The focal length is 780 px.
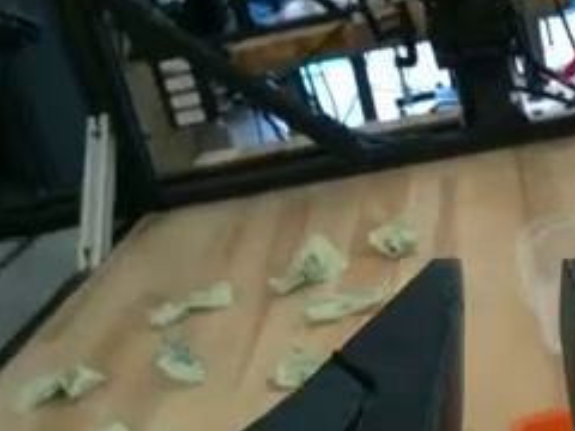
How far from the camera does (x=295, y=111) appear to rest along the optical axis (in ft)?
2.593

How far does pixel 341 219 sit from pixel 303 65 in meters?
1.173

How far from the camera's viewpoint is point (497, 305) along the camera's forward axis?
0.471 metres

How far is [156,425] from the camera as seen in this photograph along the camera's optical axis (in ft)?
1.523

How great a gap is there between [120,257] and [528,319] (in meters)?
0.410

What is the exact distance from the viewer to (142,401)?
494mm

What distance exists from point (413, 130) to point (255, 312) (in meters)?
0.313

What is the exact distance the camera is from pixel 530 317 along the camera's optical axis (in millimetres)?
448

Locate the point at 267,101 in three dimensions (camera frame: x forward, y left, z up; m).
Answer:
(0.798, 0.017, 0.114)

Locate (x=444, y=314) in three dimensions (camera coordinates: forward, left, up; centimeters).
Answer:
(8.4, -1.7, -1.1)

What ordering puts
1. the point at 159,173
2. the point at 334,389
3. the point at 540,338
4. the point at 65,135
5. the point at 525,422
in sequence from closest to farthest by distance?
1. the point at 334,389
2. the point at 525,422
3. the point at 540,338
4. the point at 159,173
5. the point at 65,135

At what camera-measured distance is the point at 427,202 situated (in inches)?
25.90

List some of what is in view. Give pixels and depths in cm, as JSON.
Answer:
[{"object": "table", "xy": [446, 221], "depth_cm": 60.8}]

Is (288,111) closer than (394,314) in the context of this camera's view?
No

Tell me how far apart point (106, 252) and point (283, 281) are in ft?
0.749

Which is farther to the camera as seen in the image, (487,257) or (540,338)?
(487,257)

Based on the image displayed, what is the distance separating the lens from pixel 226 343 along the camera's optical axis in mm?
530

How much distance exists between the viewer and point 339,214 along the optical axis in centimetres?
68.6
